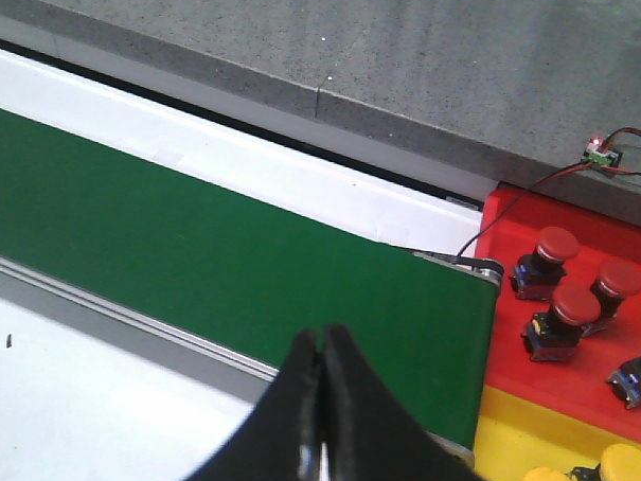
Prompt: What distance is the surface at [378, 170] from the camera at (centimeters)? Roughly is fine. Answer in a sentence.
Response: From the lens, the surface at [378, 170] is about 63 cm away.

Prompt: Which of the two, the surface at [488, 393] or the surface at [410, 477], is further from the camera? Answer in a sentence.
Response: Comparing how far the surface at [488, 393] and the surface at [410, 477] are from the camera, the farther is the surface at [488, 393].

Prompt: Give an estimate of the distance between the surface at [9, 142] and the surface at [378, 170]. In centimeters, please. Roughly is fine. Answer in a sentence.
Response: The segment joining the surface at [9, 142] and the surface at [378, 170] has a length of 39 cm.

